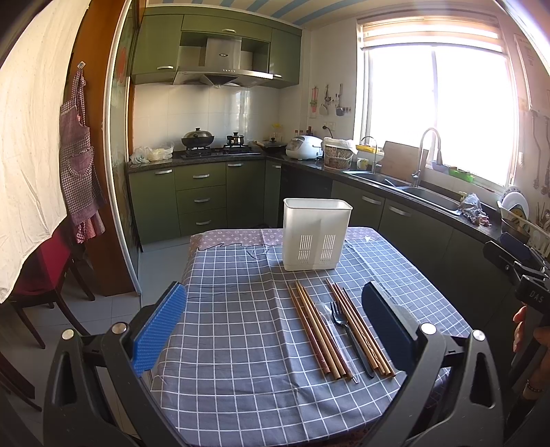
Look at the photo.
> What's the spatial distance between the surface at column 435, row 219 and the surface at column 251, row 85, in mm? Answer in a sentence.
The surface at column 435, row 219 and the surface at column 251, row 85 sit about 2240 mm from each other.
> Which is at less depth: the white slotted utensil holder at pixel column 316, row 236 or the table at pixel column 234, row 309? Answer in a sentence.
Looking at the white slotted utensil holder at pixel column 316, row 236 and the table at pixel column 234, row 309, the camera sits closer to the table.
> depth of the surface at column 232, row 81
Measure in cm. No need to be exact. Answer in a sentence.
The camera sees the surface at column 232, row 81 at a depth of 183 cm.
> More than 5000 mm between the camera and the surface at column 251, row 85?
Nope
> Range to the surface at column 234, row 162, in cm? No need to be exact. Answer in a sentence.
The surface at column 234, row 162 lies at roughly 185 cm from the camera.
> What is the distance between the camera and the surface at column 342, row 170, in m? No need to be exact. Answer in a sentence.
The surface at column 342, row 170 has a depth from the camera of 1.39 m.
